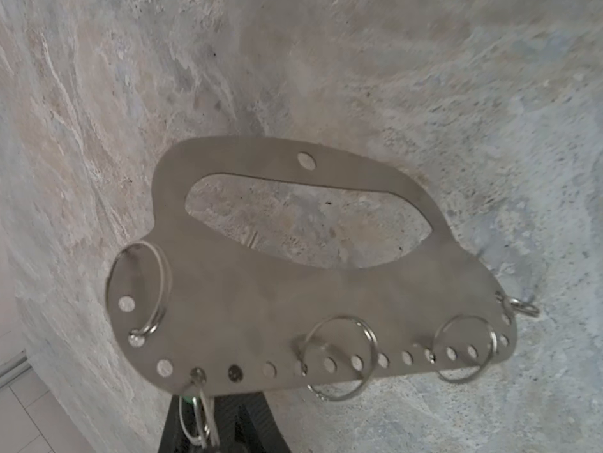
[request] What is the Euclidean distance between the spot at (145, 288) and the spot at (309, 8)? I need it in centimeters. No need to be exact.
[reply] 15 cm
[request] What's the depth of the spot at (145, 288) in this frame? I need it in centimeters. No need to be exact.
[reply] 10 cm
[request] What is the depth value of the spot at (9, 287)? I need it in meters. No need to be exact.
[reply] 0.66 m
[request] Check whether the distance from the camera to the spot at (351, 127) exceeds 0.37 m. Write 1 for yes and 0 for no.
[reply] 0
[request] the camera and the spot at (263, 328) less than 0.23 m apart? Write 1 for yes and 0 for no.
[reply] 1
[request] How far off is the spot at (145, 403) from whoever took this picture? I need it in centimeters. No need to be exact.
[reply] 48 cm
